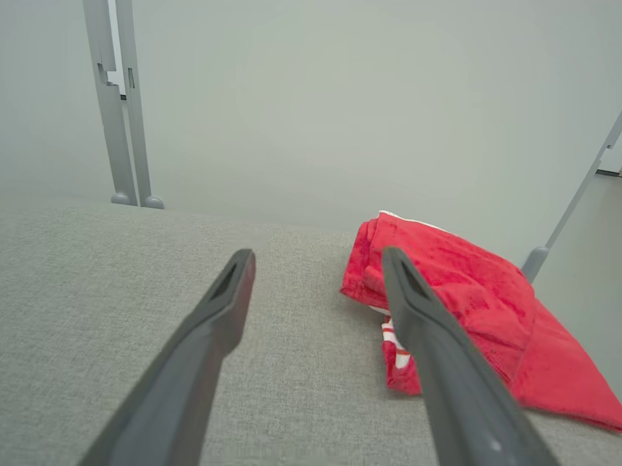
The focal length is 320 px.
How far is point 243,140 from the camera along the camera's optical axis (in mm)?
656

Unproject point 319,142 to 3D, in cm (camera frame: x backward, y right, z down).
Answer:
(-66.0, 1.6, -18.6)

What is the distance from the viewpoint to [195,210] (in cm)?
73.9

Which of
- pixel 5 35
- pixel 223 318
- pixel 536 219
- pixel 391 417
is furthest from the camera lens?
pixel 536 219

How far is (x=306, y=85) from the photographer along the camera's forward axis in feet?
1.987

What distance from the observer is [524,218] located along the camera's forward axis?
2.474 ft

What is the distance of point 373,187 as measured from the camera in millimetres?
710

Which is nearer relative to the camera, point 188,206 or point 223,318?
point 223,318

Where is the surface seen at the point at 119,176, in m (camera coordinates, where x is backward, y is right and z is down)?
(-0.695, -0.424, -0.125)

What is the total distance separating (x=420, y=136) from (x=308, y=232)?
38.1 centimetres

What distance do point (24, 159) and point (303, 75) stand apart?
0.622 m

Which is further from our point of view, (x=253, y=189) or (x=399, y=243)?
(x=253, y=189)

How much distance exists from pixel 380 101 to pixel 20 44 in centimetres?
67.9

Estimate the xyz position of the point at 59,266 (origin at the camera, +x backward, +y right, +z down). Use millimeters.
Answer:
(-281, -228, 30)

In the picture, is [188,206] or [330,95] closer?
[330,95]

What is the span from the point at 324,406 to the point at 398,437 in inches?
2.00

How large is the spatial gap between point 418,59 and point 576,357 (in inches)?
20.83

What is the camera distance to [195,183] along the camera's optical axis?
0.704 m

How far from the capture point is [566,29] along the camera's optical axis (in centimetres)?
56.0

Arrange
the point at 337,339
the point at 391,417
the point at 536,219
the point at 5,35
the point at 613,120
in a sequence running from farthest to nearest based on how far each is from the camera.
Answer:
the point at 536,219, the point at 613,120, the point at 5,35, the point at 337,339, the point at 391,417

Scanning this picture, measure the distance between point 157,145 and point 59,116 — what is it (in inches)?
7.76

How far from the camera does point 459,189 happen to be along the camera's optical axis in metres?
0.716

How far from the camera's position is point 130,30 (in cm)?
55.3
